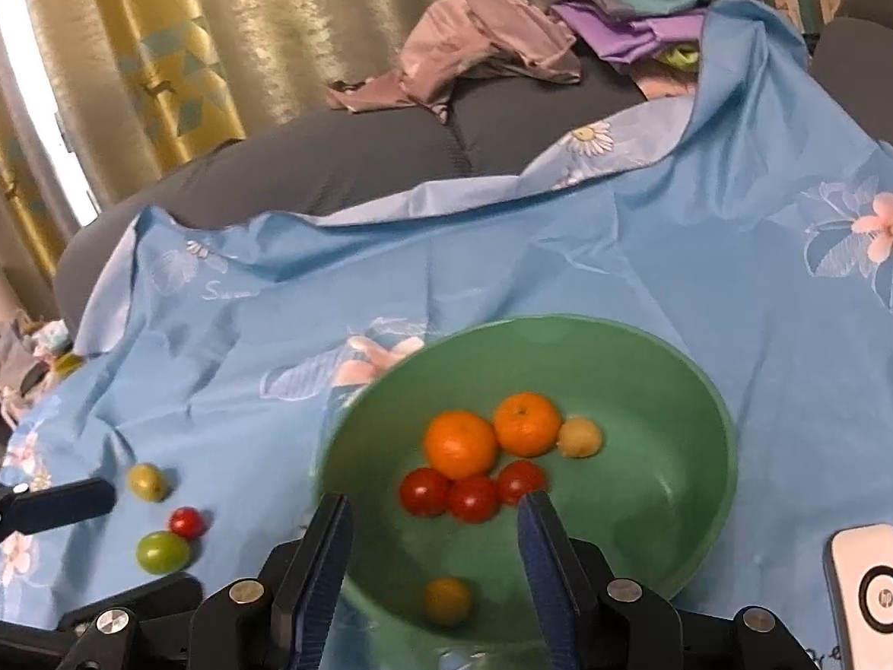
If the arm carries something sideways from the green fruit at (164, 551) to the yellow fruit at (447, 599), which direction does it move across the picture, left or right?
[A] left
[B] right
B
Drag the green fruit at (164, 551) horizontally toward the nearest side edge of the frame. Which of its sides is at the front, right or left?
[A] right
[B] left
B
Of the left or right border of the picture, which does the green bowl at (654, 500) sit away from?
[A] left
[B] right
A
